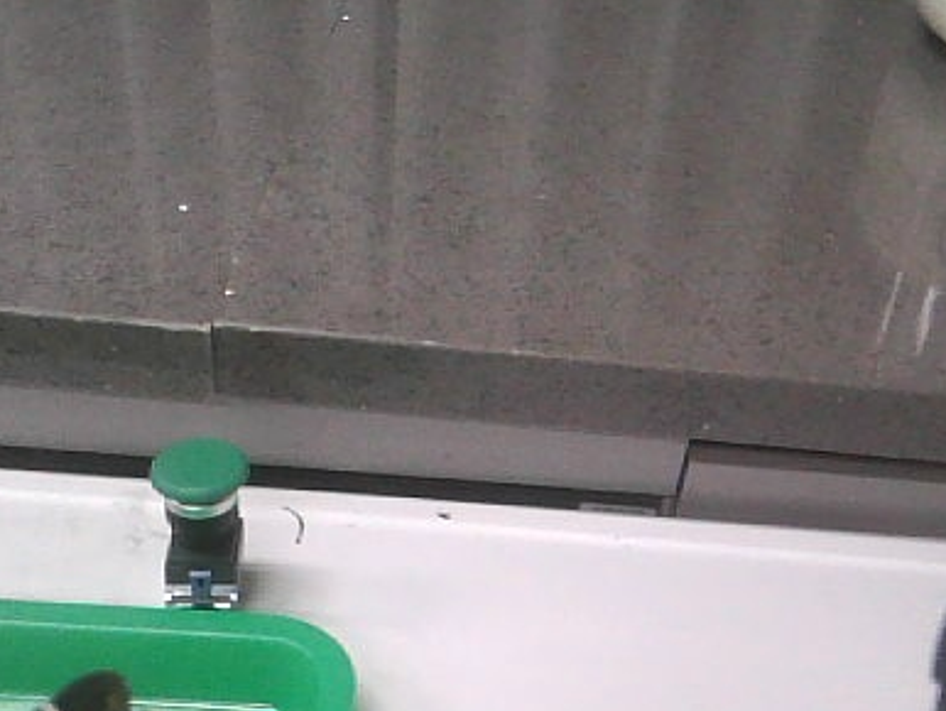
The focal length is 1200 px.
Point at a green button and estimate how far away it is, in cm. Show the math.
Location: (199, 471)
Edges: (150, 471), (248, 471)
Size in pixels = 248 − 150 = 98 px
Physical size ≈ 3.8 cm
Distance from the camera = focal length × physical size / size in pixels = 1200 × 3.8 / 98 = 46.5 cm
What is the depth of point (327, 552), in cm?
56.3
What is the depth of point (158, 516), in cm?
57.0
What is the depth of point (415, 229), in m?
0.63
